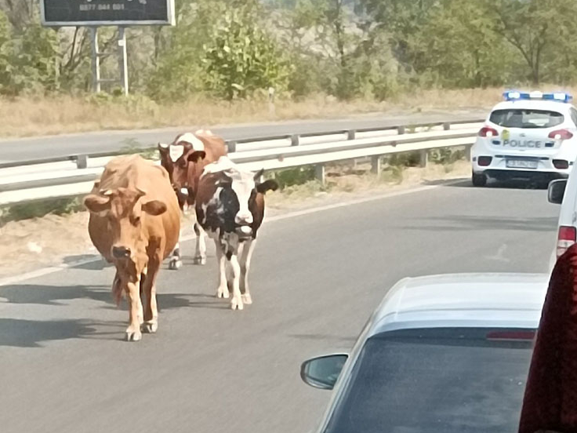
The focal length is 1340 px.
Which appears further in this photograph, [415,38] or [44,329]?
[415,38]

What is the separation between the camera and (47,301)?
11.8 meters

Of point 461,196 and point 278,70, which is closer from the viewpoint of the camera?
point 461,196

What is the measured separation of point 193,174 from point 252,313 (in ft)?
13.7

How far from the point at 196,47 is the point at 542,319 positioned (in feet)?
193

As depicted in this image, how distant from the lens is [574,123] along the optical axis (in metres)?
22.1

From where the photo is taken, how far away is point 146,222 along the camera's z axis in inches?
419

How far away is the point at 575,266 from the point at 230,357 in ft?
24.8

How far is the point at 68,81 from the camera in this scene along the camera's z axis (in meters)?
56.4

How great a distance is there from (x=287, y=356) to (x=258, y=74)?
47662 mm

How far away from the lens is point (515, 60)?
77752 mm

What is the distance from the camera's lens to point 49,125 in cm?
4245

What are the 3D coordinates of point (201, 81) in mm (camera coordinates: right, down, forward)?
(-3612, -5638, 55712)

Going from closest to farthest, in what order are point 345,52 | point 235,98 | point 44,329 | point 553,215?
point 44,329 < point 553,215 < point 235,98 < point 345,52

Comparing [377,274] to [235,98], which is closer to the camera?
[377,274]

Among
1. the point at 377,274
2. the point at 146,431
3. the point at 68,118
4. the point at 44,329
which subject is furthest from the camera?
the point at 68,118

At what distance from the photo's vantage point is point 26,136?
127 feet

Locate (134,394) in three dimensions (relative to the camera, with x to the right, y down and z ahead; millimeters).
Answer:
(-967, 1115, 8397)

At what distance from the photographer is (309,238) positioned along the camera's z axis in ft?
51.5

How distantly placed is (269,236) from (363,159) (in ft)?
37.1

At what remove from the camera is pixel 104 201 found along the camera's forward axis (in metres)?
10.5

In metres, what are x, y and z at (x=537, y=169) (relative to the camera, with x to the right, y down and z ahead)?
(4.02, -0.77, 21.55)

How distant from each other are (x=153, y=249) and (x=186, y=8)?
5807cm
